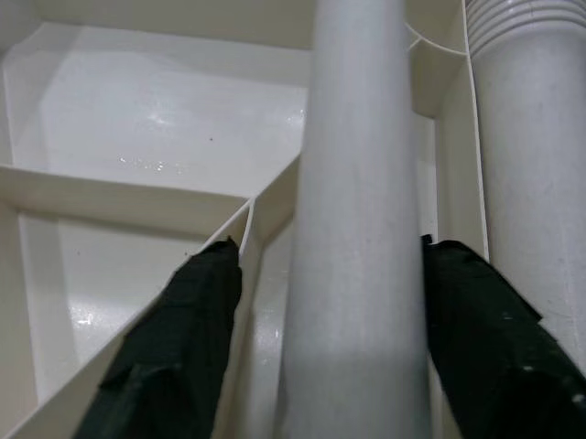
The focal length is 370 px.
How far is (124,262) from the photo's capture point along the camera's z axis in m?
0.169

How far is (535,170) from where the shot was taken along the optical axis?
12.8 cm

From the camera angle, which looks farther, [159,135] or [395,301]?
[159,135]

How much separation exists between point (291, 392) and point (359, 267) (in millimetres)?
30

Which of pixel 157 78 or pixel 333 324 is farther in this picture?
pixel 157 78

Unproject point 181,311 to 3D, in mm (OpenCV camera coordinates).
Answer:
(-21, 18, 70)

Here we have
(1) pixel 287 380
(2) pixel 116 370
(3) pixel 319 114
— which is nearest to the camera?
(2) pixel 116 370

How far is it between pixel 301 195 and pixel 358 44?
50 millimetres

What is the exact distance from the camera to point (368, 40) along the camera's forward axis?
0.367 ft

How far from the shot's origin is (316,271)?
84mm

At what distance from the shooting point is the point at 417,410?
74 millimetres

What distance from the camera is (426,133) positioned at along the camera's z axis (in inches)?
7.86

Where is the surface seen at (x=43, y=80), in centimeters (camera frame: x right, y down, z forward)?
(-15.2, -8.2, 22.5)

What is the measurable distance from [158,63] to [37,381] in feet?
0.584

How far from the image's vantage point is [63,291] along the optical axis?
165mm

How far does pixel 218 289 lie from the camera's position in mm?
84

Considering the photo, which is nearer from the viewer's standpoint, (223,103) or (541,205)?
(541,205)

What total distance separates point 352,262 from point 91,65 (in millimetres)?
226

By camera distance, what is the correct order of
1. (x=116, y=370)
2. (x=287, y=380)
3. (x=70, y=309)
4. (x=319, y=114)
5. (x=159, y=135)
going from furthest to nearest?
(x=159, y=135), (x=70, y=309), (x=319, y=114), (x=287, y=380), (x=116, y=370)

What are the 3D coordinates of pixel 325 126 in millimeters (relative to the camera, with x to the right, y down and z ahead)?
(9, -24, 102)

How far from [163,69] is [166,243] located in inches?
4.56

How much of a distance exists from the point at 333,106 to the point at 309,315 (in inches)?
2.25

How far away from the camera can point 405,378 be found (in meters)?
0.074
